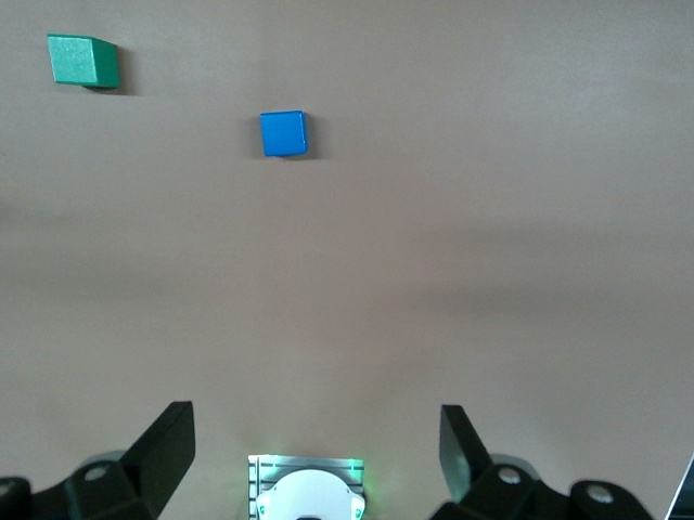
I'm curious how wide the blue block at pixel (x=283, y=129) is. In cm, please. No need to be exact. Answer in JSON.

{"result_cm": 5}

